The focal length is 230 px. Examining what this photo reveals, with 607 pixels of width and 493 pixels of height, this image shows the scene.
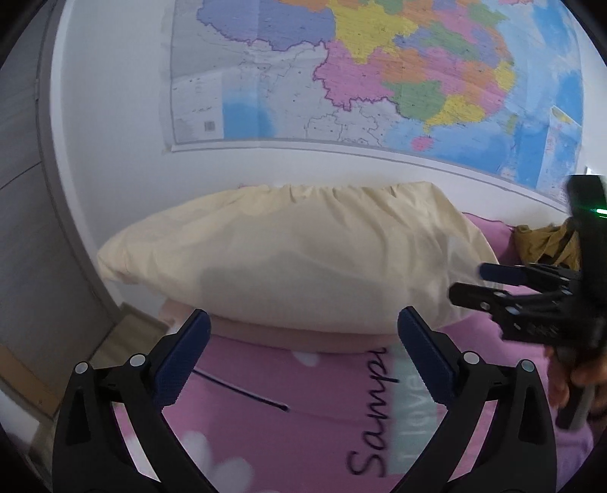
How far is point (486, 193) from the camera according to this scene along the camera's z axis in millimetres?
319

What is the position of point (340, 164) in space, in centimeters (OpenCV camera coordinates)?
(5.8, -13.4, 36.9)

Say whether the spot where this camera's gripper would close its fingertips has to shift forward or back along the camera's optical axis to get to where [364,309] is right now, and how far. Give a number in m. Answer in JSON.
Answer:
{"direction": "forward", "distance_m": 0.059}

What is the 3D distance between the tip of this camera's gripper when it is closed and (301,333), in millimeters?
98

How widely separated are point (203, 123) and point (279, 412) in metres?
0.466

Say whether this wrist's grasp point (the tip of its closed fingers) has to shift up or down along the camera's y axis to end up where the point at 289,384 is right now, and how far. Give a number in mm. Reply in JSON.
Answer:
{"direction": "down", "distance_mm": 96}

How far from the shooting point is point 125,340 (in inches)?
34.10

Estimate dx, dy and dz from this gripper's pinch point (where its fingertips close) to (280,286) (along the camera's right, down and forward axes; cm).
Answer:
(-2.0, 0.0, 6.3)

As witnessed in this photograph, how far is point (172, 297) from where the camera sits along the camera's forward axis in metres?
0.208

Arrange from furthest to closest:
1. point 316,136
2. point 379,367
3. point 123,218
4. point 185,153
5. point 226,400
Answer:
point 123,218, point 185,153, point 316,136, point 379,367, point 226,400

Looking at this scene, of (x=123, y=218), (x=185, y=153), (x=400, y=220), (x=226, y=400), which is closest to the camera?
(x=226, y=400)

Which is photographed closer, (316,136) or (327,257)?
(327,257)

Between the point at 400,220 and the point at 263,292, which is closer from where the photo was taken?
the point at 263,292

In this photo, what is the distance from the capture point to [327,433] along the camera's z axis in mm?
153

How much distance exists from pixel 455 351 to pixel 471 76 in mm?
393

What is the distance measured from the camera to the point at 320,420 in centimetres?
16.3

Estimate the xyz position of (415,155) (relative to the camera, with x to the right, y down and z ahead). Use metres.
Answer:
(0.177, -0.144, 0.327)

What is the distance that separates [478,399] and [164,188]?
613 millimetres

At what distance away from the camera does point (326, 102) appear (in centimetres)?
31.7

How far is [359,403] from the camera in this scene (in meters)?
0.176

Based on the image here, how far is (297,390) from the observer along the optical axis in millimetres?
188

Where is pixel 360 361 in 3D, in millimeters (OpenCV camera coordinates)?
(57, 118, 214)

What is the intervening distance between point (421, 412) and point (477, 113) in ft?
1.354

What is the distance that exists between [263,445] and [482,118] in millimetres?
501

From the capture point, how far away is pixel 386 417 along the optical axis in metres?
0.161

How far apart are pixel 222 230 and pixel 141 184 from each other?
0.439 m

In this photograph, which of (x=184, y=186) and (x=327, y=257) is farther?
(x=184, y=186)
